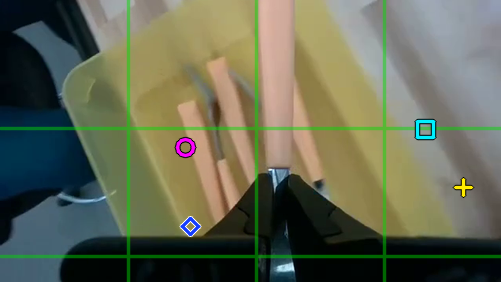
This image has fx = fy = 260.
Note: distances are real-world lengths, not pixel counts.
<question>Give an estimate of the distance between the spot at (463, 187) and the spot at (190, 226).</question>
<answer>roughly 23.8 cm</answer>
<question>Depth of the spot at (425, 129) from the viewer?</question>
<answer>roughly 21.2 cm</answer>
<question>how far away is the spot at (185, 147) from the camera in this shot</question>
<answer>roughly 24.7 cm</answer>
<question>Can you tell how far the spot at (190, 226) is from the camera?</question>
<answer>roughly 24.1 cm</answer>
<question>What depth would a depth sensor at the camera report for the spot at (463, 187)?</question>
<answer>roughly 20.5 cm</answer>
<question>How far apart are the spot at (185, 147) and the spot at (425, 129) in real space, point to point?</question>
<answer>roughly 21.4 cm</answer>
